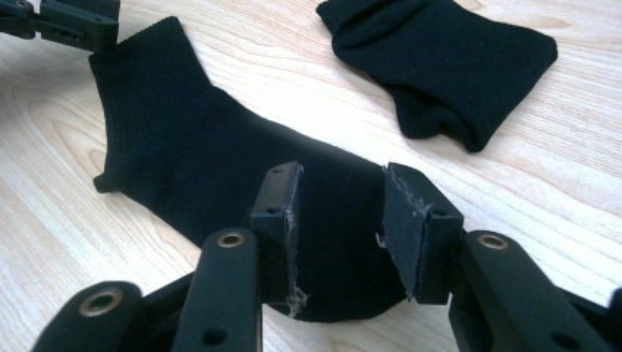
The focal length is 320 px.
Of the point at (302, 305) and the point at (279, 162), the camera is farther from the point at (279, 162).
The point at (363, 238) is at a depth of 13.8 cm.
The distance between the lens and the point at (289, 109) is 19.4 cm.
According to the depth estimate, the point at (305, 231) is 14.6 cm from the camera.
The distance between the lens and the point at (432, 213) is 7.6 cm.
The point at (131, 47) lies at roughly 23.9 cm from the camera.
